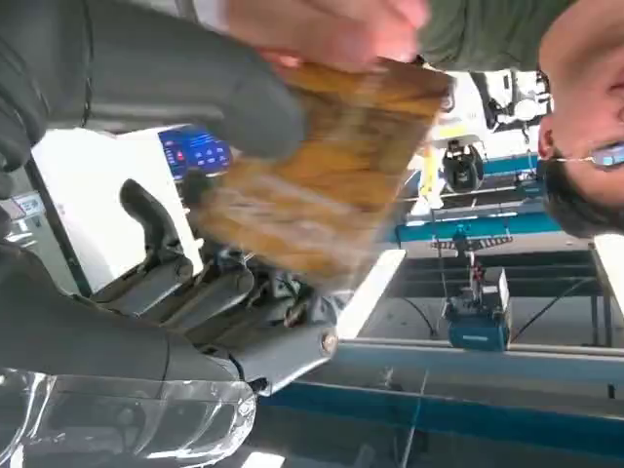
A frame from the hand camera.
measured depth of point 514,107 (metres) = 1.85
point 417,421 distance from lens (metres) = 2.20
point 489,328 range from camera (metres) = 1.89
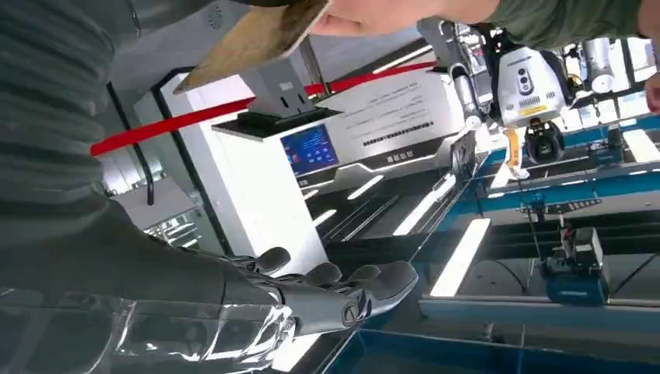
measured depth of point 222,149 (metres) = 3.33
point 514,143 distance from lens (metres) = 1.78
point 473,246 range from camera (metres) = 3.02
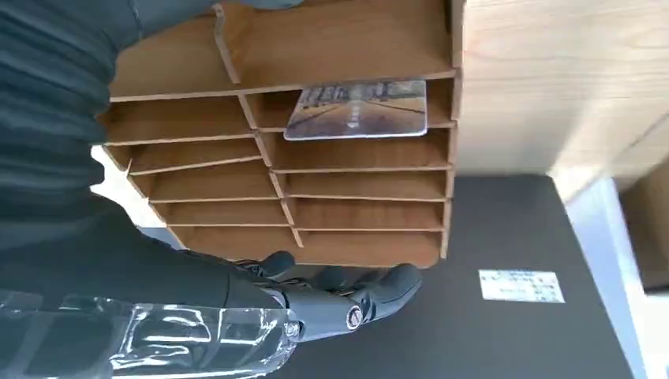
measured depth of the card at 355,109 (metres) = 0.14
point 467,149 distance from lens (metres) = 0.36
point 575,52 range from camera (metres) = 0.23
